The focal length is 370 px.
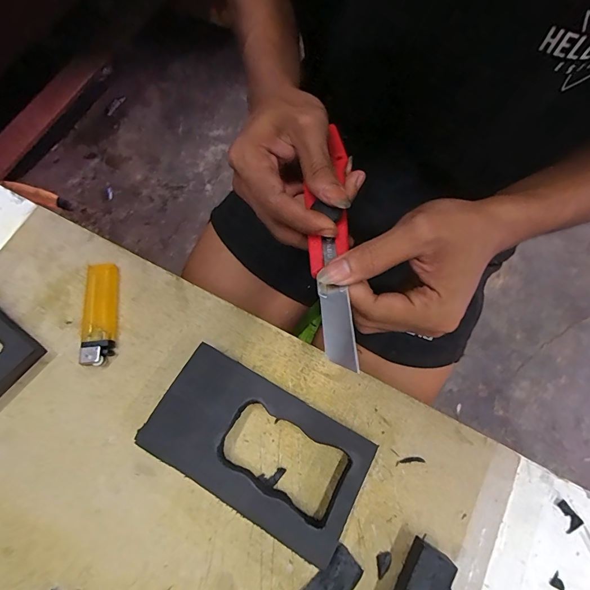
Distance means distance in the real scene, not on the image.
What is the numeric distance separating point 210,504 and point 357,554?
4.06 inches

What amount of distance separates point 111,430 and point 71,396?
0.135 ft

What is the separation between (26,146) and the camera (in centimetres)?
89.1

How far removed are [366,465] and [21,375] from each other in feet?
0.865

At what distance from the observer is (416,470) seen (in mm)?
260

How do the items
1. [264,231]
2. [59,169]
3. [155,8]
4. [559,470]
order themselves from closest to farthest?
[264,231]
[559,470]
[155,8]
[59,169]

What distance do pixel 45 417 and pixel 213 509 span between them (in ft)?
0.460

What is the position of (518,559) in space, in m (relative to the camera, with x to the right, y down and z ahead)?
(0.149, 0.177, 0.246)

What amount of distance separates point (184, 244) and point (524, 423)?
104.1 cm

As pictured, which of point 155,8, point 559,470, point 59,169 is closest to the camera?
point 559,470

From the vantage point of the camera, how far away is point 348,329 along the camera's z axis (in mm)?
215

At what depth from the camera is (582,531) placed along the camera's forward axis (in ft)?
0.824

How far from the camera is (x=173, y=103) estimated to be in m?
1.277

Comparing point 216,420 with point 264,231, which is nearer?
point 216,420

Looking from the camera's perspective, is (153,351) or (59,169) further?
(59,169)

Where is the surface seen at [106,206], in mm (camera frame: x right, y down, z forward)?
(-594, -278, 1158)

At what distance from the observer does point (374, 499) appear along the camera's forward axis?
25.5cm

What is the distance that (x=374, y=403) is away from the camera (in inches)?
10.75

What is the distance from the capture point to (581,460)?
90.3cm

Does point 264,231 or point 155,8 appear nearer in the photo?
point 264,231

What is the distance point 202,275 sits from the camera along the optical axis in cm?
42.2

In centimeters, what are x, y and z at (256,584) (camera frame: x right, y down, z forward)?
(-2.5, 18.7, 23.7)

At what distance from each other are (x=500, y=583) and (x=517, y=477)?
6.7 cm
